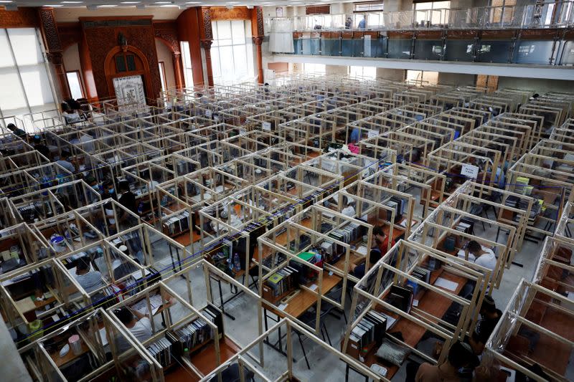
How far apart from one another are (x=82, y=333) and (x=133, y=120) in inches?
427

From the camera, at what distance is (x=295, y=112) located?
16594 millimetres

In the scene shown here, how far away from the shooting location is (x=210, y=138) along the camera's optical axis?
527 inches

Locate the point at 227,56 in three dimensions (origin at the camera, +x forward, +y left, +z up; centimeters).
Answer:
(2522, 397, 894)

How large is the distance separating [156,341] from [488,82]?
21768 mm

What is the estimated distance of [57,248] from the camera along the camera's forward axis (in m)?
7.82

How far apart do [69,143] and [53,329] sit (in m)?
9.04

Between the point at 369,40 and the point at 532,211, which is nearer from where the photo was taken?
the point at 532,211

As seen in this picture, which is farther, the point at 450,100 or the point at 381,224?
the point at 450,100

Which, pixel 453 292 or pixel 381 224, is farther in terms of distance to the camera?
pixel 381 224

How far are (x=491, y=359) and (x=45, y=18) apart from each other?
68.6ft

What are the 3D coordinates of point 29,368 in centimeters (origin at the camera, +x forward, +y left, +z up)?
(473, 321, -221)

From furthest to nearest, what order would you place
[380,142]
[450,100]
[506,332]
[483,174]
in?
[450,100] → [380,142] → [483,174] → [506,332]

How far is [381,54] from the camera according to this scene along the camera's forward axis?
62.0 feet

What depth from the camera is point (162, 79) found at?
24641 millimetres

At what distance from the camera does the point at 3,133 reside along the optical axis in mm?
13641

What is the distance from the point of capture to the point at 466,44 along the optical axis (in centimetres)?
1557

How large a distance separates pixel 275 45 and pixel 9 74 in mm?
14940

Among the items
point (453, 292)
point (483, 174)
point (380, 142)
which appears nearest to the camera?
point (453, 292)

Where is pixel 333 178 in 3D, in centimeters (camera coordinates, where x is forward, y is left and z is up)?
(931, -113, 30)

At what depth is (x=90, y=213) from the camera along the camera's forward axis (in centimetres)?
822

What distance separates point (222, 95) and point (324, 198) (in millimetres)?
14810

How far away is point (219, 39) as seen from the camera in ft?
80.8
